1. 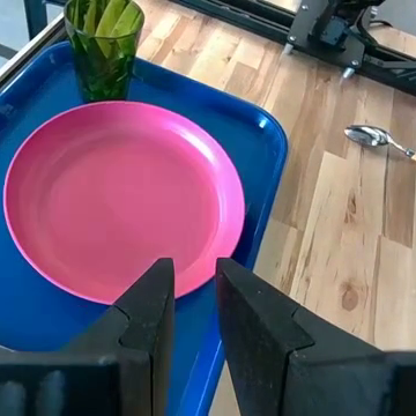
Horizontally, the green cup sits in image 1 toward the left.
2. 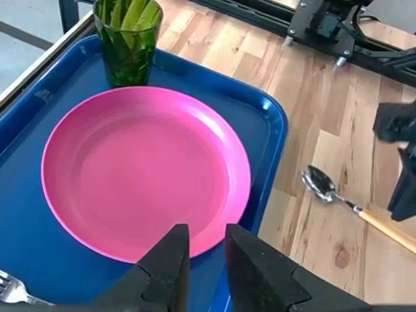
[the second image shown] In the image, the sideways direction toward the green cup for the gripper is left.
